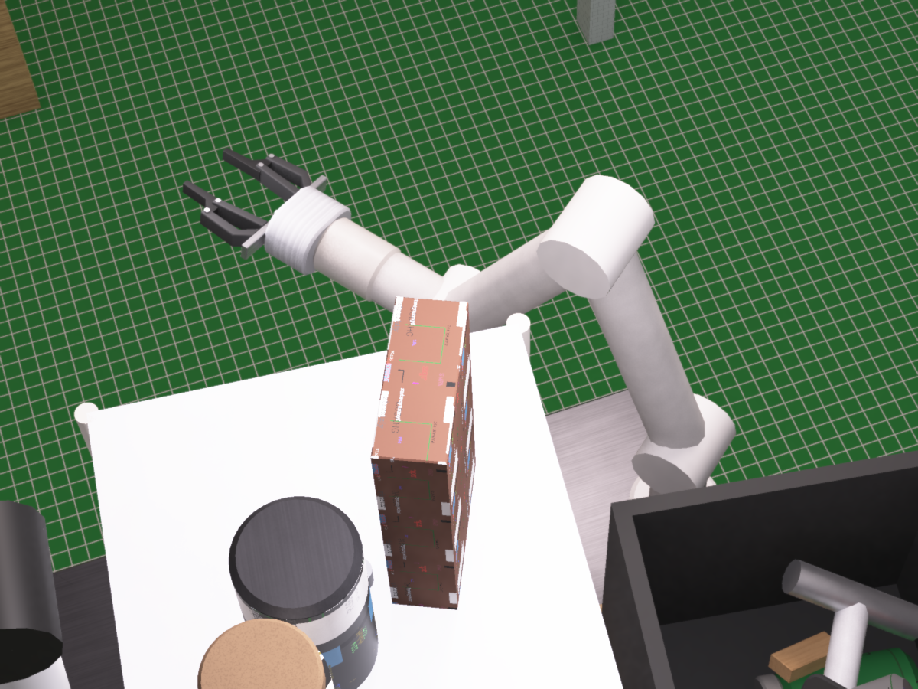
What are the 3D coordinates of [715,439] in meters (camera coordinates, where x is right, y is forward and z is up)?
(0.201, 1.474, -0.074)

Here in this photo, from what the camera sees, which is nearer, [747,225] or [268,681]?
[268,681]

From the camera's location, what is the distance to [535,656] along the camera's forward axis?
1.02m

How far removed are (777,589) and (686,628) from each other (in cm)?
8.2

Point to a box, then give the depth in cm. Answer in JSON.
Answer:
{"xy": [425, 451], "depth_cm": 88.8}

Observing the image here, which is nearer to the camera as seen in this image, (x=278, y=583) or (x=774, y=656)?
(x=278, y=583)

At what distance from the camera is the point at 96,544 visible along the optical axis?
2649 mm

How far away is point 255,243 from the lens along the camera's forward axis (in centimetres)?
153.2

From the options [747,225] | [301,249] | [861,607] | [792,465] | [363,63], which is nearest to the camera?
[861,607]

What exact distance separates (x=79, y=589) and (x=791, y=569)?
595 millimetres

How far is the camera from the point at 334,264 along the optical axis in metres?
1.52

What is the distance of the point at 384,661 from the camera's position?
40.06 inches

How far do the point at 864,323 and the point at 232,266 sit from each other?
0.96 m

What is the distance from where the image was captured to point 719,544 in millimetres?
1433

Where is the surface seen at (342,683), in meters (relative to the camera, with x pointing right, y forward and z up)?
(-0.061, 0.987, -0.177)

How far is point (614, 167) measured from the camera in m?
2.96

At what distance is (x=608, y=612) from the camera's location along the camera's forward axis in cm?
149.1

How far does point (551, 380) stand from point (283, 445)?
1.69m
